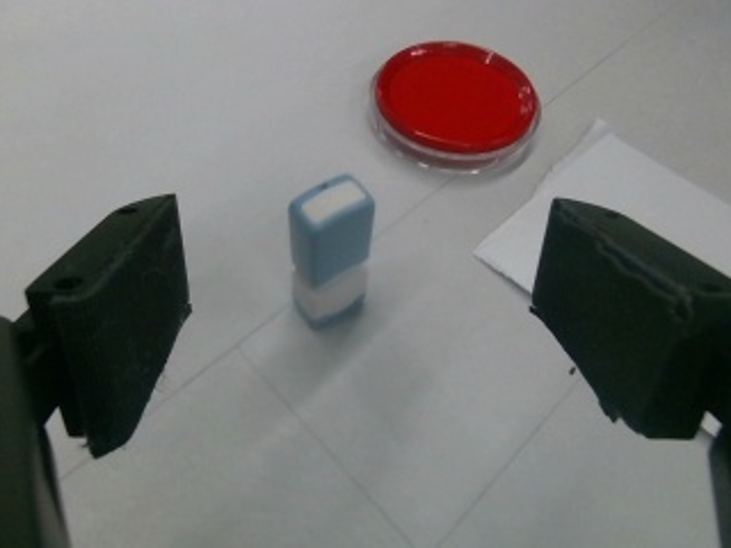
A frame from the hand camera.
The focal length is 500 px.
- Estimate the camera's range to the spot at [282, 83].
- Approximately 9.9 in
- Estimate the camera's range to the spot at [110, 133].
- Approximately 8.7 in
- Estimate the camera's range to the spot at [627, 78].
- Approximately 10.7 in
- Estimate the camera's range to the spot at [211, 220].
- Approximately 7.9 in
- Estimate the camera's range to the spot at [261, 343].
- Approximately 6.9 in
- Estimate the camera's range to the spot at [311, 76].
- Approximately 10.0 in
